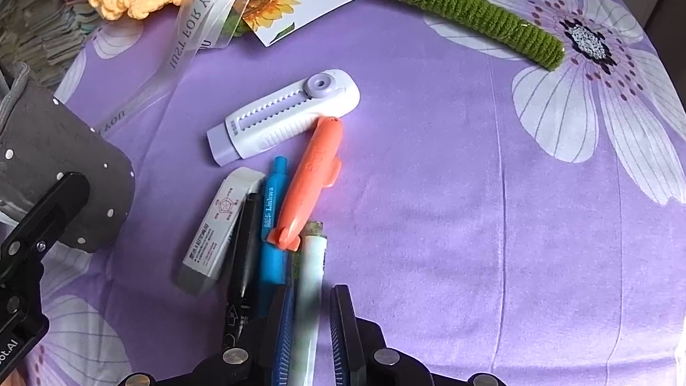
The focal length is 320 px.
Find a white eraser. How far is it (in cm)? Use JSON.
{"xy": [218, 235], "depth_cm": 14.0}
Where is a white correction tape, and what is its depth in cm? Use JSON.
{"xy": [285, 114], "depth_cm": 15.1}
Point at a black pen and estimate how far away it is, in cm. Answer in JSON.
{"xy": [242, 262], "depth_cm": 13.2}
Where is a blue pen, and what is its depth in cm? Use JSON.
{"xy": [272, 263], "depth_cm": 13.2}
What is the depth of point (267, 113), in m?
0.155
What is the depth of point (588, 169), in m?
0.127
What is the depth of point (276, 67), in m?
0.182
